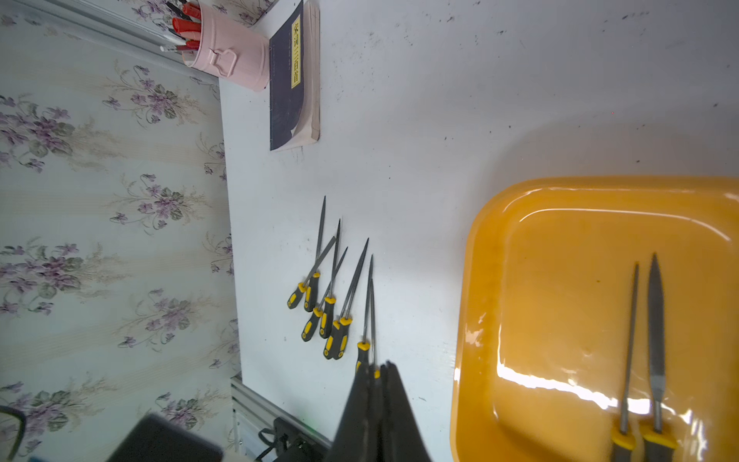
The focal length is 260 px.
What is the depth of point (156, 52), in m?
0.58
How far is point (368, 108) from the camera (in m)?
0.34
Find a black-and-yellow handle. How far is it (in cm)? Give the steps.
Pixel: (311, 294)
Edges: (308, 311), (317, 271)
Apparent size = sqrt((317 - 308)^2 + (311 - 271)^2) = 41 px
Real size: about 6.1 cm
Distance from the camera = focal length * real size / apparent size = 260 * 6.1 / 41 = 38.7 cm
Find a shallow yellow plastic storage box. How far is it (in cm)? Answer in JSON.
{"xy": [560, 236], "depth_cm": 21.6}
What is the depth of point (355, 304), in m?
0.37
